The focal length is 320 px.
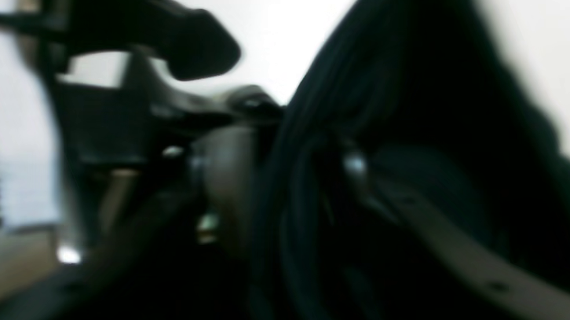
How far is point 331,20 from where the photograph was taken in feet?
0.645

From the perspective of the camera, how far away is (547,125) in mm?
170

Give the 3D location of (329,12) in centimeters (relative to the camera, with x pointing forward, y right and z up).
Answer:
(19.8, 2.7, 9.0)

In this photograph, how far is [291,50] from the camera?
0.194m

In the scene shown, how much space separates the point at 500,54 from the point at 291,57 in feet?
0.384

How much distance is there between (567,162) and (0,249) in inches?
12.33

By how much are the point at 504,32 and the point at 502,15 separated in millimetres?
13

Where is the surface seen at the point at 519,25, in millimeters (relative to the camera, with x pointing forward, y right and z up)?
(192, 141, 81)

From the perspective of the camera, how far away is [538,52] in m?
0.188

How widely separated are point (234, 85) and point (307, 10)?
0.214ft

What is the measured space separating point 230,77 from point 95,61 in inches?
3.37

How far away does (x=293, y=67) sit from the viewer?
19.1 cm

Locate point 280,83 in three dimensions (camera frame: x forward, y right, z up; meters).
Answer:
(0.189, -0.003, 0.045)

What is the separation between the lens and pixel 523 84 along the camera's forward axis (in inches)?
6.94

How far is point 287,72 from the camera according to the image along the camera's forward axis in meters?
0.191

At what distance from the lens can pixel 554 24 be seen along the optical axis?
192 millimetres

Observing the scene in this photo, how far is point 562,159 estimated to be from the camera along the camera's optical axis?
162 mm
